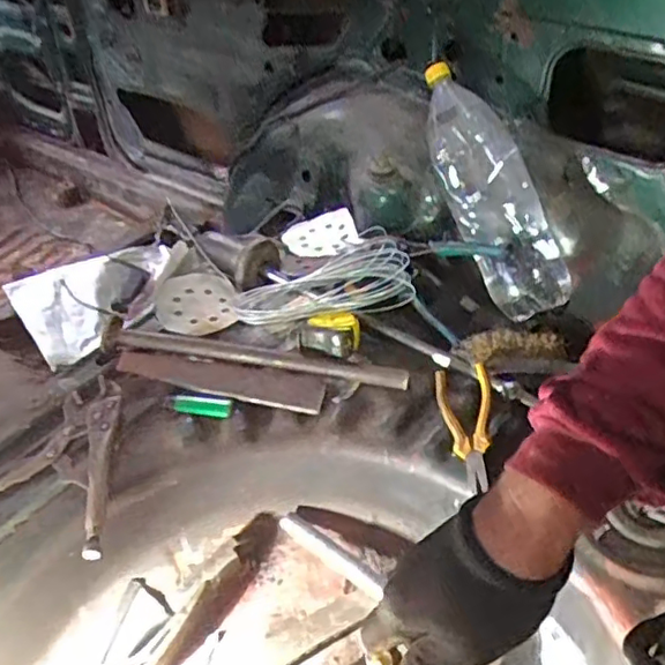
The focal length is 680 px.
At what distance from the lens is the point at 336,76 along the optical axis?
104.5cm

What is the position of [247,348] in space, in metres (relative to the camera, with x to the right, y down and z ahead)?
(-0.104, 0.019, 0.833)

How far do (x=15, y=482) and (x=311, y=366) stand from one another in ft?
1.14

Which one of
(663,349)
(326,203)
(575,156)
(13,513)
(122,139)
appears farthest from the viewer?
(122,139)

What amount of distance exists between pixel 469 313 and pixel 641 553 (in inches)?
14.73

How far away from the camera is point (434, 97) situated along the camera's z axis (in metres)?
0.85

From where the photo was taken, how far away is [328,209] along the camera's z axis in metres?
1.03

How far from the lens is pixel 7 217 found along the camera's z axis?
1.97 meters

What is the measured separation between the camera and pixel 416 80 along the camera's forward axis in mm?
966

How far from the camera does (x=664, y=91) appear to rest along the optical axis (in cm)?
87.5

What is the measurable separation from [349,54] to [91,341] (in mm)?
710

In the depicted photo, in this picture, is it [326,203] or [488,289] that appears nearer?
[488,289]

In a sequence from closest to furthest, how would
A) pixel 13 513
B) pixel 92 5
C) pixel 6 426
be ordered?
pixel 13 513, pixel 6 426, pixel 92 5

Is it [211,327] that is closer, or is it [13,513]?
[13,513]

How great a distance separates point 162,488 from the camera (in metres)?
0.74

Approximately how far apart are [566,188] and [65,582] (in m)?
0.77

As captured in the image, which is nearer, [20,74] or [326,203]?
[326,203]

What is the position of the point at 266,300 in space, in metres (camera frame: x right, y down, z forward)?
(-0.084, -0.040, 0.859)

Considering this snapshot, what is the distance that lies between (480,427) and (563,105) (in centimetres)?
44.4

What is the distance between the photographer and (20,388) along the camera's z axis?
1114 millimetres

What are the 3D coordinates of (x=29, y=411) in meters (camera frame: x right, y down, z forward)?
(-0.367, 0.096, 0.821)

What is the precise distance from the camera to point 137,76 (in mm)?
1606

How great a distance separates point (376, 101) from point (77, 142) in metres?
1.30
